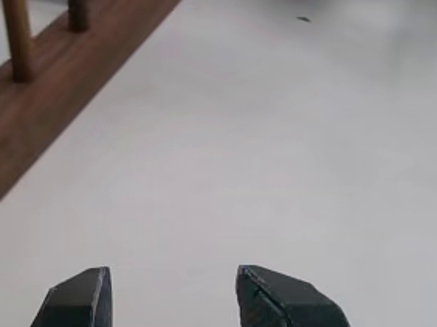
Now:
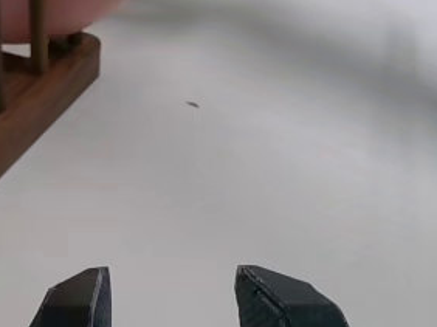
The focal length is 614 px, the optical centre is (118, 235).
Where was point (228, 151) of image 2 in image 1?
[345, 66]
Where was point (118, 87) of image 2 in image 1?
[212, 3]
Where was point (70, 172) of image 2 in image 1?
[165, 96]
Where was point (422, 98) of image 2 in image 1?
out of view
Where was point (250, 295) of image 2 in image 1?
on the gripper
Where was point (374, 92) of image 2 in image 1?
out of view
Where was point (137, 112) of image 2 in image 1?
[235, 28]
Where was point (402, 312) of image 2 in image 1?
out of view
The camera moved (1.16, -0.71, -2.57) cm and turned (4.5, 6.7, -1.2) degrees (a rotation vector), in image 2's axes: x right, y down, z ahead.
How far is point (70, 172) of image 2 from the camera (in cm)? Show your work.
In image 1: (165, 96)
Lens distortion: small
With the camera's turn undone = (165, 96) rotated by (-4.5, -6.7, 1.2) degrees = (95, 146)
Parallax in y = 146 - 172 = -26 px
Pixels from centre = 146 - 235 = -89 px
Depth = (focal length * move down - pixels from centre * move ahead) / parallax = (614 * (-0.71) - (-89) * (-2.57)) / (-26) = (-435.94 - 228.73) / (-26) = -664.67 / (-26) = 25.6 cm
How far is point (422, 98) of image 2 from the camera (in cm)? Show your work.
In image 1: out of view, so can't triangulate
Depth by eye: about 33.6 cm
